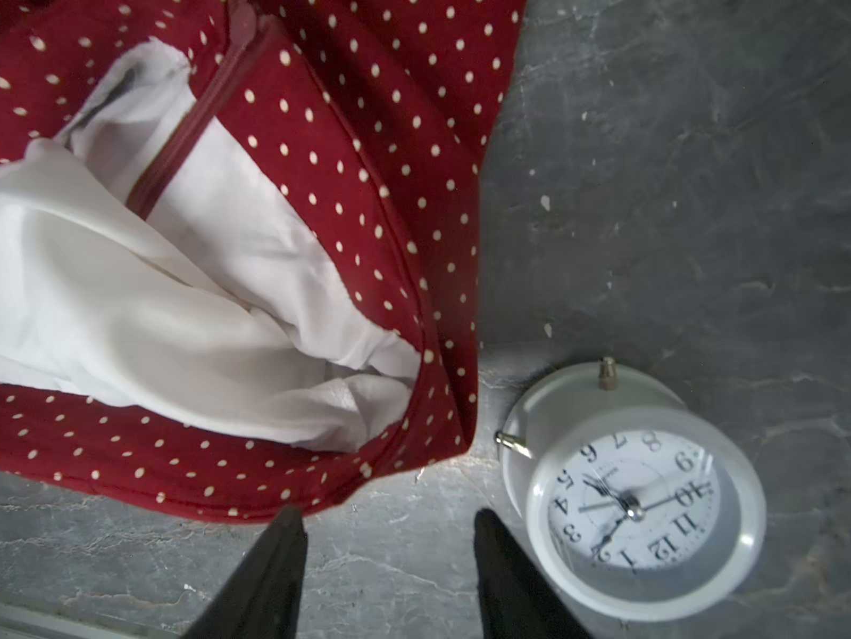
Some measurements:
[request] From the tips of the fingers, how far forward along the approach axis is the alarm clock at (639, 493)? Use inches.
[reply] 1.4
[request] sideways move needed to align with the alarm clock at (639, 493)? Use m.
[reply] 0.097 to the right
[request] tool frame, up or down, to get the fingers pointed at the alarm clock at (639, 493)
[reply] down
